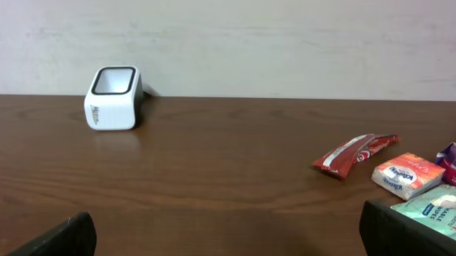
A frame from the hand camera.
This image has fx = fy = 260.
> If the end effector travels 0.08 metres straight along where it's pointed, does it stop short of the teal packet at pixel [445, 208]?
Yes
> The teal packet at pixel [445, 208], relative to the gripper: left side or right side?
Going by the photo, right.
> Is the red wrapper at pixel [355, 151] less than 0.2 metres away from the gripper tips or not?
No
